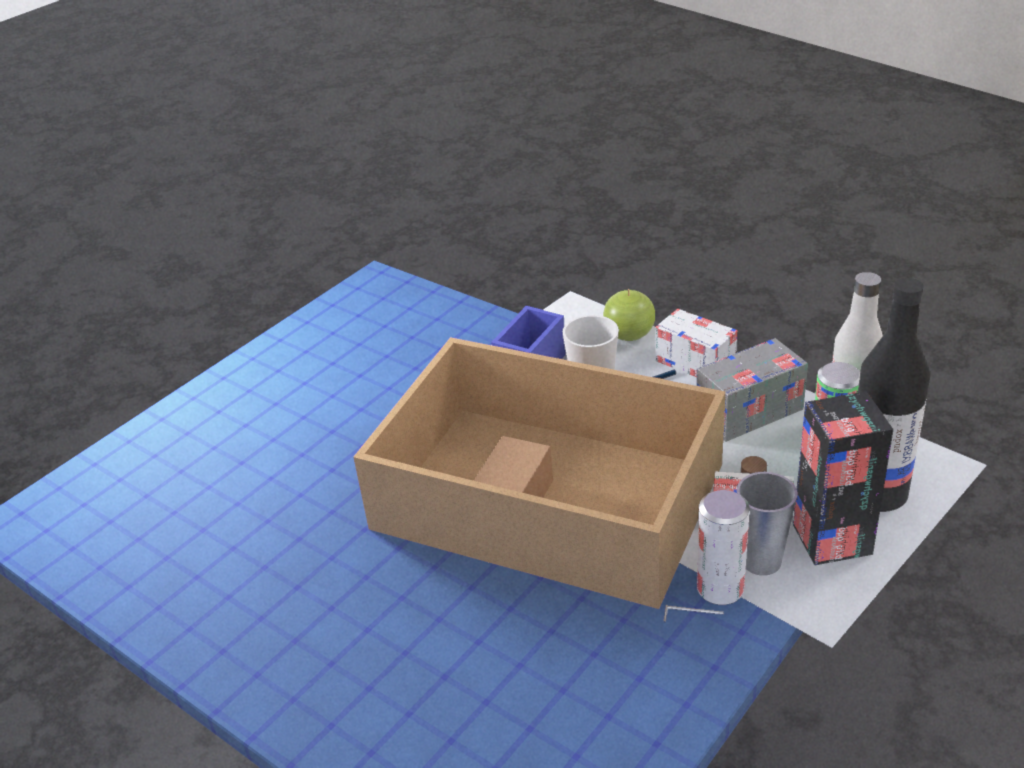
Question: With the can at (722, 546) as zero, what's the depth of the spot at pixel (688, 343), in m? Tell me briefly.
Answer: It's 0.37 metres deeper.

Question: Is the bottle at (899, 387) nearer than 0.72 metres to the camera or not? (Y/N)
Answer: N

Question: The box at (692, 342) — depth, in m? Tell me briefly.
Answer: Around 1.59 metres.

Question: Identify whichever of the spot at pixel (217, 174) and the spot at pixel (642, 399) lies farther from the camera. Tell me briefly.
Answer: The spot at pixel (217, 174) sits farther back.

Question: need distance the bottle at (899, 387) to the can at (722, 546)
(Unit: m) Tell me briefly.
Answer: roughly 0.27 metres

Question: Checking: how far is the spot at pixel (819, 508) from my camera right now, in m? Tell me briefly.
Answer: The camera is 1.27 metres from the spot at pixel (819, 508).

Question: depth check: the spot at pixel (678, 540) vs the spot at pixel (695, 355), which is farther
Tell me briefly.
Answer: The spot at pixel (695, 355) sits farther back.

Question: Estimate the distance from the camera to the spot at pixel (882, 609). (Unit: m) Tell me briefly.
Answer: The depth is 2.07 metres.

